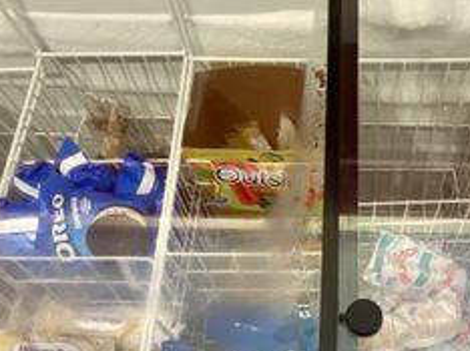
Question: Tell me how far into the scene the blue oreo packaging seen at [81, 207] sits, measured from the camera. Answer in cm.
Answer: 98.0 centimetres

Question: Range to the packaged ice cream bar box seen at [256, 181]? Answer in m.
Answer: 1.017 metres

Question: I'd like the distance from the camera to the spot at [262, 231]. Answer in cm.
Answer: 102.8 centimetres

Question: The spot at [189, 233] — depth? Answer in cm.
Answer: 101.4 centimetres

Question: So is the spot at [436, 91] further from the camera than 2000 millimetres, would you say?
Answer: no

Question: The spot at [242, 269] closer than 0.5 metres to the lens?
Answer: no

